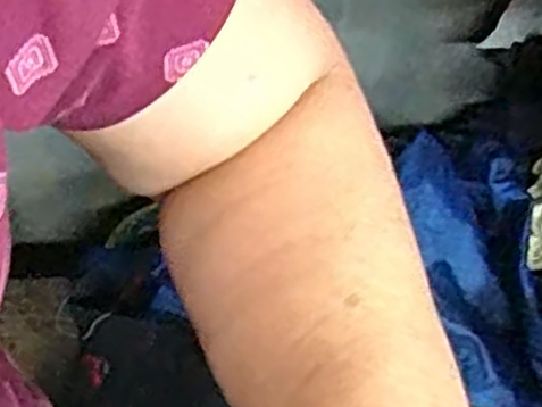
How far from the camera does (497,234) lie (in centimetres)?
46.9

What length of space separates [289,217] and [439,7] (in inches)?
14.22

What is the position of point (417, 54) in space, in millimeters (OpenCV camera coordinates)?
(98, -104, 624)

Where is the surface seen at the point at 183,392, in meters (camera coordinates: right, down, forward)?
(-0.049, 0.105, 0.473)

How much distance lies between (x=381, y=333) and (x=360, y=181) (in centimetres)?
5.2

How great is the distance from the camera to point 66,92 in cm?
21.0

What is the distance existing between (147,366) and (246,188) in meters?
0.238

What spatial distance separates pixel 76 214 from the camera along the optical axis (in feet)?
2.450

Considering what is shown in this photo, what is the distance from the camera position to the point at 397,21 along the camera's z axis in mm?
602

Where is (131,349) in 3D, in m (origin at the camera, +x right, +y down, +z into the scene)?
(-0.081, 0.085, 0.490)

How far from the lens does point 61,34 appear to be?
0.196 meters

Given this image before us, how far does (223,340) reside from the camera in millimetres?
273

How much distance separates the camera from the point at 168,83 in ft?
0.762

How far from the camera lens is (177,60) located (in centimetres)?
22.6

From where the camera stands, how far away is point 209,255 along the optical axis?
281mm
